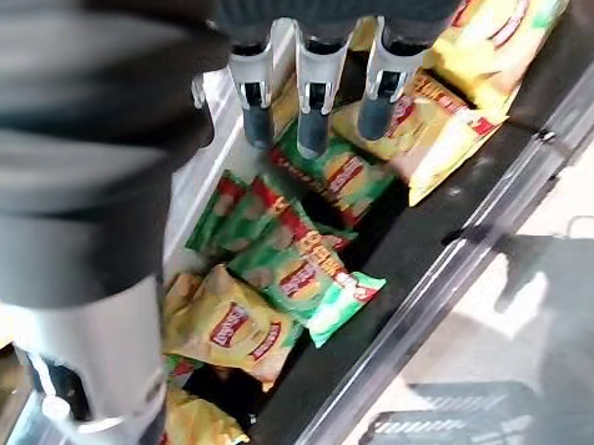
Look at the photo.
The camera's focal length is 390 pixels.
the point at column 419, row 40 depth value:
12.7 cm
the point at column 129, row 444 ↔ the point at column 154, row 413 distance:
0.7 cm
closest to lens, the point at column 530, row 170 or the point at column 134, row 38:
the point at column 134, row 38
